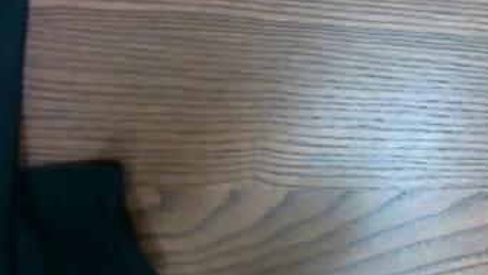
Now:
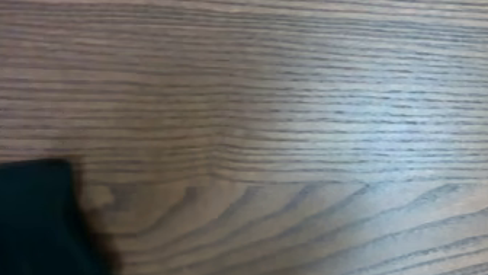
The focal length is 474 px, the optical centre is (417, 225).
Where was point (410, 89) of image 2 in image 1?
[447, 99]
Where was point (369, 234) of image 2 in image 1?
[404, 240]
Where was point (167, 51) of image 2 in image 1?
[217, 58]
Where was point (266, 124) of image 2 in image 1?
[308, 130]
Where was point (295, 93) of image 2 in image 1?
[337, 101]
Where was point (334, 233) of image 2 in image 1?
[370, 238]
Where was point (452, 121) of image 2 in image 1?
[487, 131]
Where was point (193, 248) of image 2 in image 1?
[234, 249]
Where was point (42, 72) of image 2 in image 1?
[98, 75]
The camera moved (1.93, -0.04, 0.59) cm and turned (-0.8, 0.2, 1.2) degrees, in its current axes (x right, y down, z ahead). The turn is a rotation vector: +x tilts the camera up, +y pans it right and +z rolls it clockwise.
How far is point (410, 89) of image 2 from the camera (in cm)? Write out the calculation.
Same point in image 1: (447, 99)
Lens distortion: small
Corrected for the turn = (447, 99) rotated by (0.8, -0.2, -1.2) degrees = (443, 91)
Parallax in x = 443 - 410 = 33 px
Pixels from centre = 443 - 417 = 26 px
Depth = (focal length × move right - pixels from centre × move ahead) / parallax = (474 × 1.93 - 26 × 0.59) / 33 = (914.82 - 15.34) / 33 = 899.48 / 33 = 27.3 cm
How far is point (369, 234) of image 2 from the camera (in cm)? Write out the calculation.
Same point in image 1: (404, 240)
Lens distortion: small
Corrected for the turn = (404, 240) rotated by (0.8, -0.2, -1.2) degrees = (403, 234)
Parallax in x = 403 - 369 = 34 px
Pixels from centre = 403 - 417 = -14 px
Depth = (focal length × move right - pixels from centre × move ahead) / parallax = (474 × 1.93 - (-14) × 0.59) / 34 = (914.82 - (-8.26)) / 34 = 923.08 / 34 = 27.1 cm
